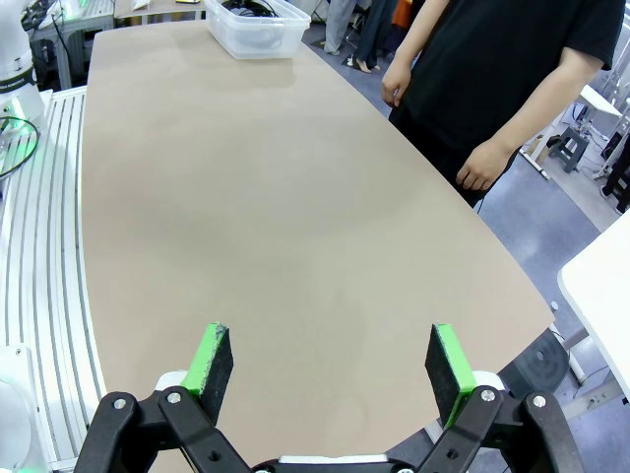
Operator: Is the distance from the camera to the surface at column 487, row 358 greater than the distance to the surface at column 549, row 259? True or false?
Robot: False.
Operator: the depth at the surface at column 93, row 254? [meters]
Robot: 0.374
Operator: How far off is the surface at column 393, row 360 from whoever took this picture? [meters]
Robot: 0.381
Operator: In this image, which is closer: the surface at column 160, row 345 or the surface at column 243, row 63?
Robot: surface at column 160, row 345
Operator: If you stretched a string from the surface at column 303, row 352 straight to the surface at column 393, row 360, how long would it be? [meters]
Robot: 0.102
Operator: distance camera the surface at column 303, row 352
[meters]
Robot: 0.365
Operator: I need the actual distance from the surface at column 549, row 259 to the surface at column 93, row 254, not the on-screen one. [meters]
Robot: 2.457
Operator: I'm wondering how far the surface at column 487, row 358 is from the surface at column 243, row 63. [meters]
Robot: 0.789
